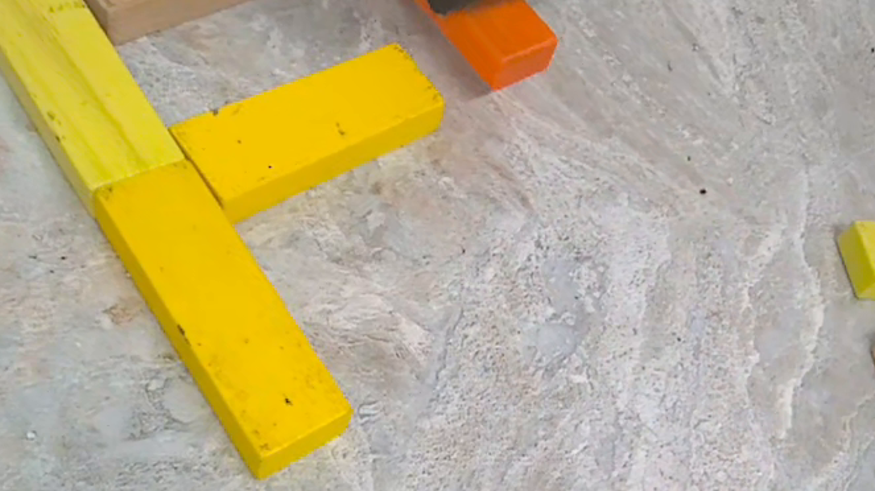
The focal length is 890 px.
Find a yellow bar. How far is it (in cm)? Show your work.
Pixel: (71, 79)
Opposite edges: (14, 90), (104, 34)
Span in the image = √((104 - 14)² + (90 - 34)²) = 106 px
Physical span ≈ 3.1 cm
Depth = focal length · physical span / span in the image = 890 · 3.1 / 106 = 26.0 cm
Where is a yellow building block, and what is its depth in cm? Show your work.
Pixel: (283, 140)
Opposite edges: (292, 82), (334, 175)
Span in the image = √((334 - 292)² + (175 - 82)²) = 102 px
Physical span ≈ 3.2 cm
Depth = focal length · physical span / span in the image = 890 · 3.2 / 102 = 27.9 cm
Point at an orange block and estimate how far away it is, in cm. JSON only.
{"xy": [502, 36], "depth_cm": 32.6}
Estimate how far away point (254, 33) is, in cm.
31.4
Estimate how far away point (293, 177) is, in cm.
28.1
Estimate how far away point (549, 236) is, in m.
0.318
